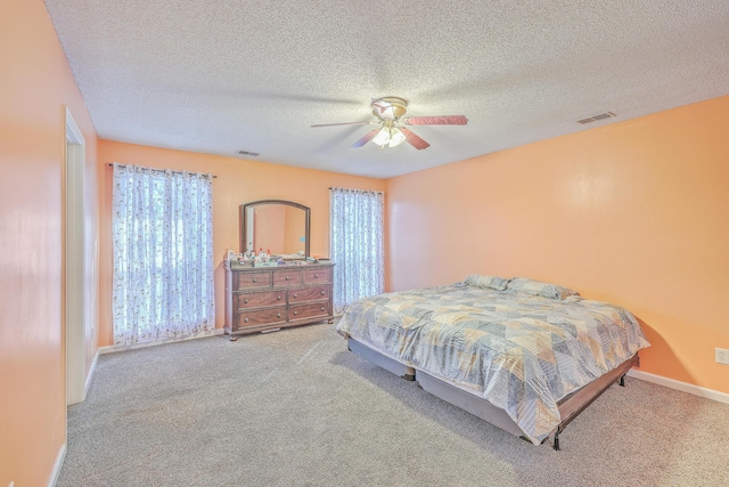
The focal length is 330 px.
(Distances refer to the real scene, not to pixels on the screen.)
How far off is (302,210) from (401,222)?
1.82m

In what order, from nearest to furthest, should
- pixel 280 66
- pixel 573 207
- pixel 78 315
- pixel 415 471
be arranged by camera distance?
pixel 415 471
pixel 280 66
pixel 78 315
pixel 573 207

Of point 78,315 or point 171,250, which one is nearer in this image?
point 78,315

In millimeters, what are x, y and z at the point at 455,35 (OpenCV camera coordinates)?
(536, -1227, 1947)

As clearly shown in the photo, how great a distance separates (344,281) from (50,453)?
4.24m

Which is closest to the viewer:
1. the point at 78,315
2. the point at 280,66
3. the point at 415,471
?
the point at 415,471

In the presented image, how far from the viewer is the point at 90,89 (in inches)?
103

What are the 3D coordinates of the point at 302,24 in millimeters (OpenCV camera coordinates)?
(-348, -1227, 1846)

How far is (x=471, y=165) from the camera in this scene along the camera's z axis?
15.8 feet

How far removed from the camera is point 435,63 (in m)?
2.23

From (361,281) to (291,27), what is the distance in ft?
15.0

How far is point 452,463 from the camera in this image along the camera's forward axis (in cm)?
199

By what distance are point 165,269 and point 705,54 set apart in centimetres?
541

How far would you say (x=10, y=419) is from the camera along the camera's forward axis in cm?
127

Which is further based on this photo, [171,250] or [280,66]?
[171,250]

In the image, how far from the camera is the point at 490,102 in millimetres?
2848

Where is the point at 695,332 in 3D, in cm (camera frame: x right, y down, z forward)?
(290, 78, 289)

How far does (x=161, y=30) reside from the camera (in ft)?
6.24

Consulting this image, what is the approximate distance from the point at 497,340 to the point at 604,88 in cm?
215

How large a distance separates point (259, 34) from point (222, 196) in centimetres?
316

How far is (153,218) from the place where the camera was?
4125 mm

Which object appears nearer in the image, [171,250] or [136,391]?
[136,391]

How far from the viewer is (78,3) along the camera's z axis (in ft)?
5.53
